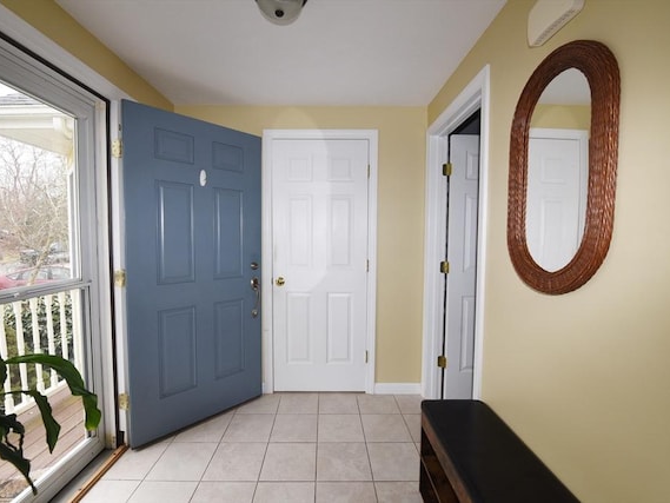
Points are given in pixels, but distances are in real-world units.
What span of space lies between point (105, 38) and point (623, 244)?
240cm

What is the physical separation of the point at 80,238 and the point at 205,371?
1.13 metres

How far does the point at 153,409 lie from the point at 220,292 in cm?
81

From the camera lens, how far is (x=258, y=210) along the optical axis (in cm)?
235

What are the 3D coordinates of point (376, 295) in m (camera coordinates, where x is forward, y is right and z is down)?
(2.52, 0.33, 0.36)

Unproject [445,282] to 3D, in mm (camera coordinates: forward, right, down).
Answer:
(2347, 834, 233)

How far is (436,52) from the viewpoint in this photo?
1.74 meters

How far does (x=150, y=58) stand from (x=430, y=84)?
5.82ft

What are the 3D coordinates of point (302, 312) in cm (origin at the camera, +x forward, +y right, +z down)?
(252, -28, 51)

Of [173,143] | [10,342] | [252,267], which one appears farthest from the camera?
[252,267]

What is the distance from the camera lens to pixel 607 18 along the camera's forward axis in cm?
88

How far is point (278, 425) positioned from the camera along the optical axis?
209cm

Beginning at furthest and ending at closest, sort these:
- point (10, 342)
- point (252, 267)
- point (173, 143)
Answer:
point (252, 267) → point (173, 143) → point (10, 342)

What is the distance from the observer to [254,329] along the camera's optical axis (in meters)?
2.38

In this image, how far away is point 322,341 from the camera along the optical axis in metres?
2.53

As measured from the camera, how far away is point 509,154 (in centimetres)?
132

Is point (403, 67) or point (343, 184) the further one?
point (343, 184)

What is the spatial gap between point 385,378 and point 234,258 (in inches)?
61.9

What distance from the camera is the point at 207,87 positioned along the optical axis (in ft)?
6.99

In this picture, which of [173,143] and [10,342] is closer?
[10,342]

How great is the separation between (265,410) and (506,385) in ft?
5.57

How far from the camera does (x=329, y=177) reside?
246 cm
